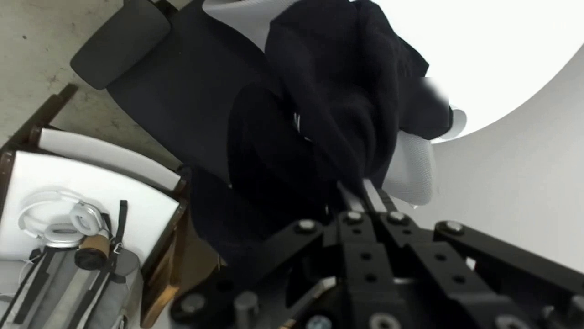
farther from lens, pixel (53, 162) or pixel (199, 159): pixel (199, 159)
pixel (477, 214) or pixel (487, 96) in front: pixel (487, 96)
pixel (309, 35) depth from viewpoint: 194 millimeters
pixel (31, 108) distance from viewpoint: 1287 millimeters
Euclidean pixel (309, 35)–pixel (31, 108): 1497 millimeters
pixel (85, 261) distance from lens: 967 millimeters
